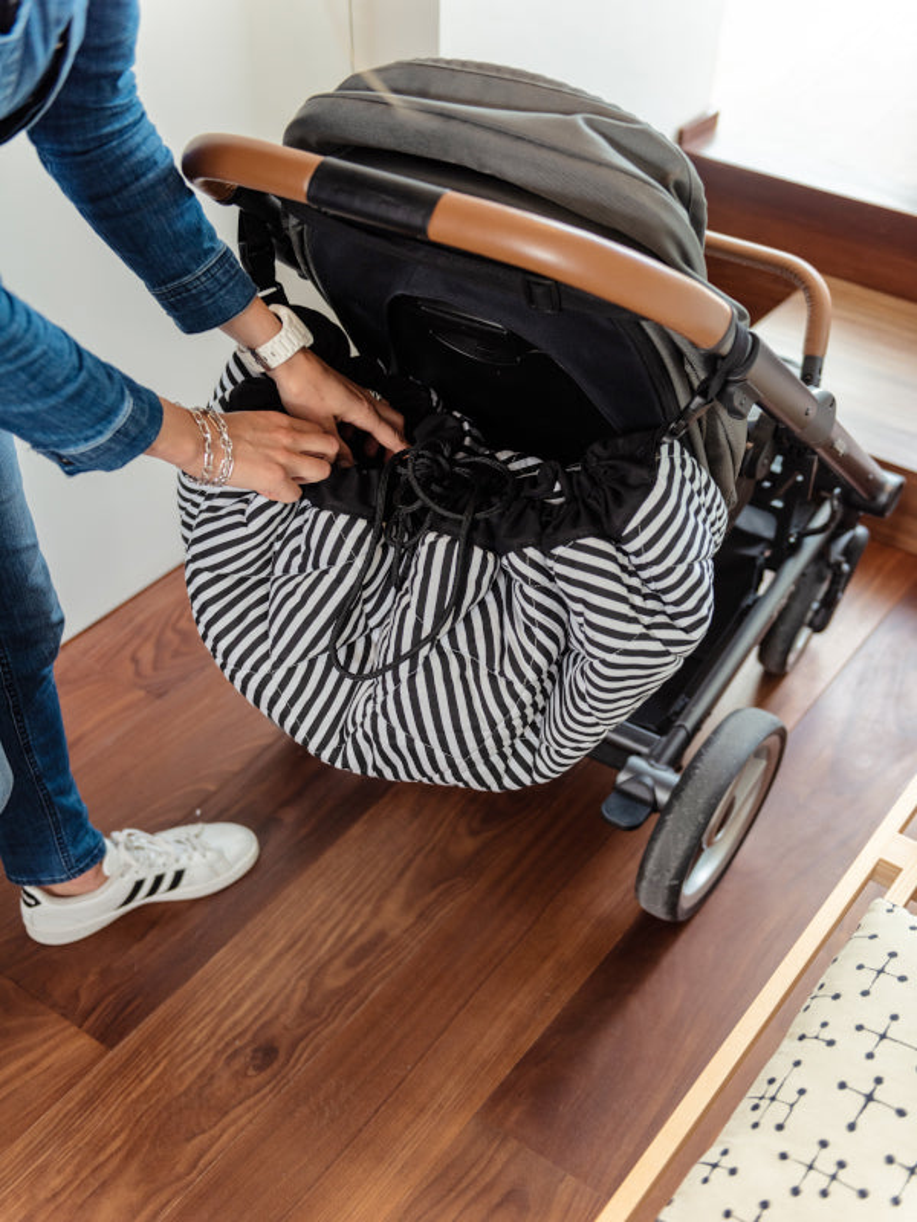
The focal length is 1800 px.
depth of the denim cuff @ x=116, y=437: 147 centimeters
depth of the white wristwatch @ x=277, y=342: 164 centimeters
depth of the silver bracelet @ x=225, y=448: 157 centimeters
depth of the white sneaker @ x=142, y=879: 194 centimeters
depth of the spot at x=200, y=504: 175 centimeters
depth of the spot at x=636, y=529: 154 centimeters
